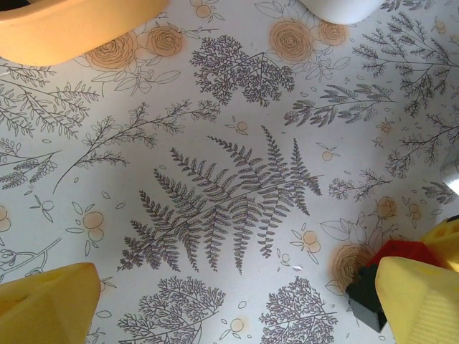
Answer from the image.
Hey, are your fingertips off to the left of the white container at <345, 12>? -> yes
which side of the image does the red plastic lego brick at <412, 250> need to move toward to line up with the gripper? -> left
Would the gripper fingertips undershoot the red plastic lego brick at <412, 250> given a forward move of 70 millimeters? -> yes
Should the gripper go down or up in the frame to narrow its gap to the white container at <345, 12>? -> up
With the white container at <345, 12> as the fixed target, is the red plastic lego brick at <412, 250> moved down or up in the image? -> up
